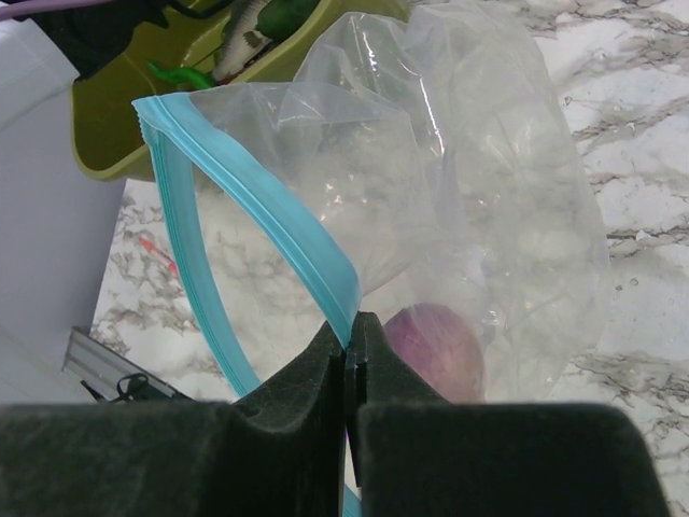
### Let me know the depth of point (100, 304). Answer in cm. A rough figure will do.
It's 77 cm away.

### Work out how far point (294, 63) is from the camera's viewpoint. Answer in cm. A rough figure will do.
About 37 cm.

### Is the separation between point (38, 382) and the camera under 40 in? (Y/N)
Y

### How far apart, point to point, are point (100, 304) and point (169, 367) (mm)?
204 mm or so.

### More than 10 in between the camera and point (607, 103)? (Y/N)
Y

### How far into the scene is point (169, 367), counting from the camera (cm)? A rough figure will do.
Somewhere near 66 cm.

